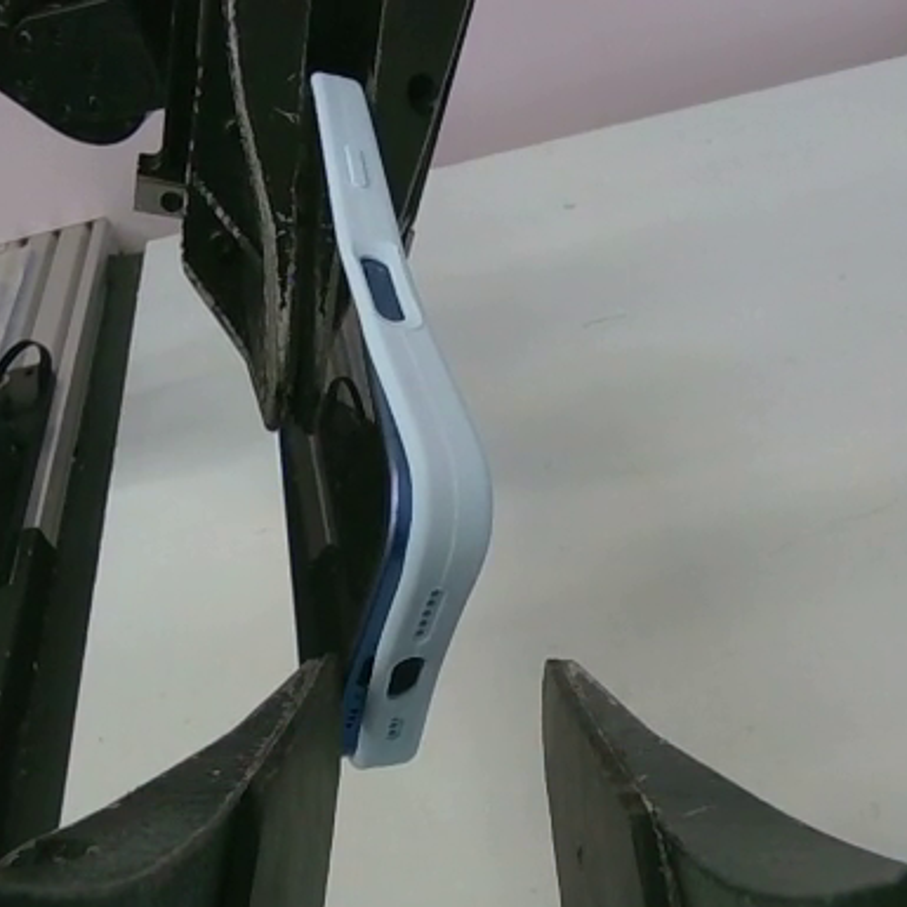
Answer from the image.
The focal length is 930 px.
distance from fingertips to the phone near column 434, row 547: 2.8 cm
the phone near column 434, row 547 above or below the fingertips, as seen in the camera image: above
